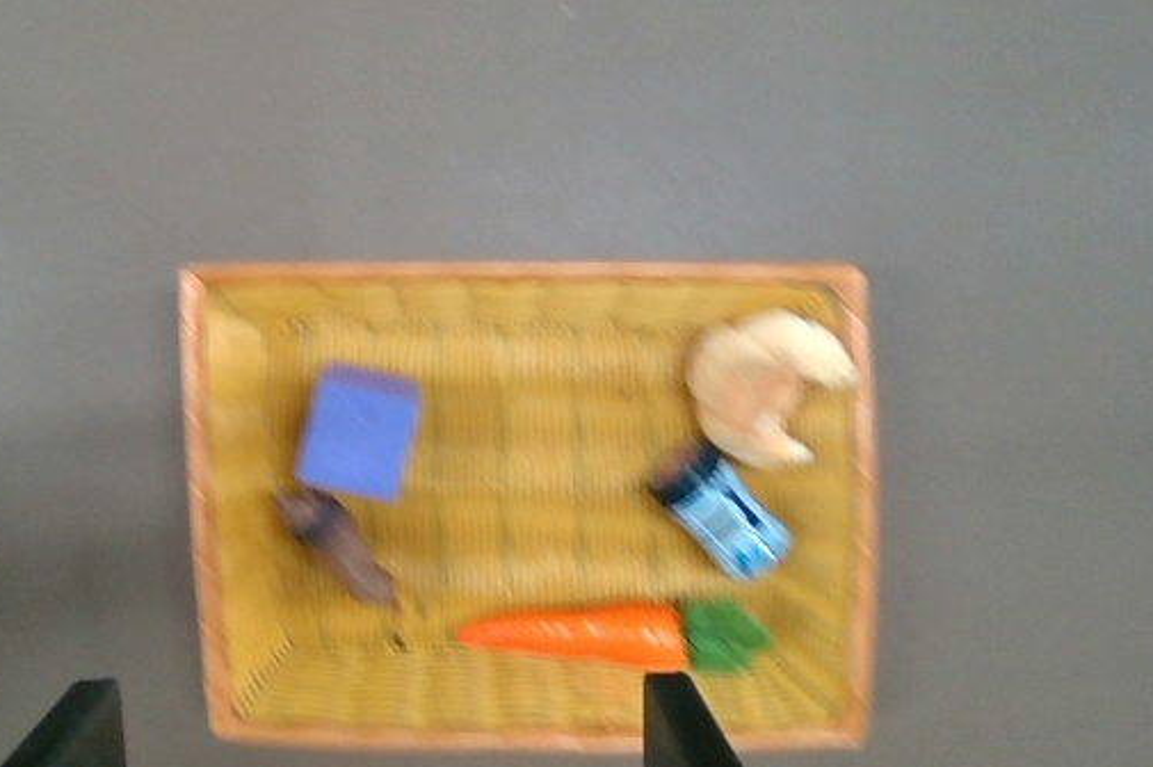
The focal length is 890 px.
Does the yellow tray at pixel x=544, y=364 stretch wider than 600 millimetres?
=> No.
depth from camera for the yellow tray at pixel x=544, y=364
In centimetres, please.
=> Its depth is about 56.9 centimetres.
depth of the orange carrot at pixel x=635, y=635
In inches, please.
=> Around 21.8 inches.
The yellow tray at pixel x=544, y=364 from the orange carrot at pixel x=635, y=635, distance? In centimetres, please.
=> Roughly 18.0 centimetres.
